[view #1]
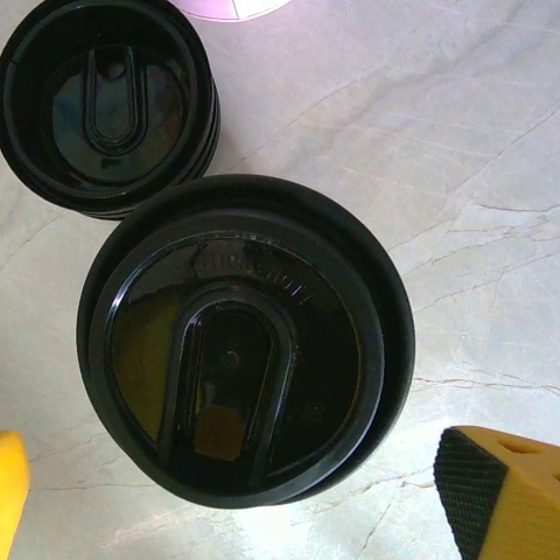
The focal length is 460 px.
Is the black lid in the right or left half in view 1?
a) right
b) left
b)
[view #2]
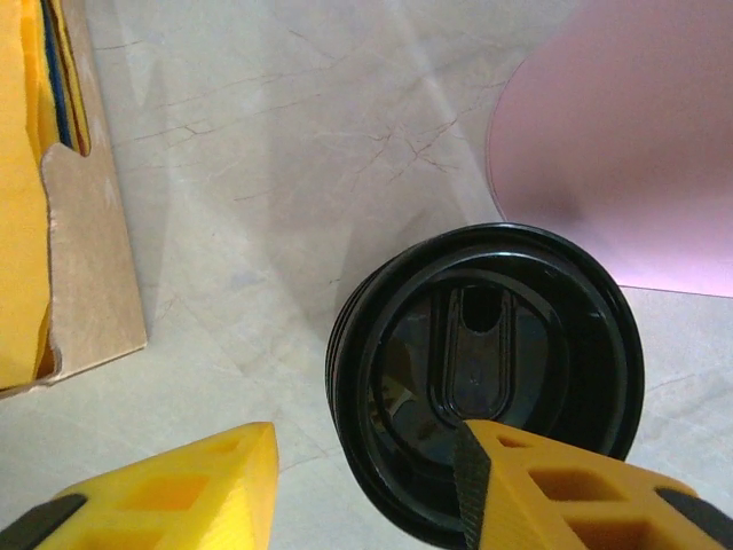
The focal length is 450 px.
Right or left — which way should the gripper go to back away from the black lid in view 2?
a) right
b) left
b)
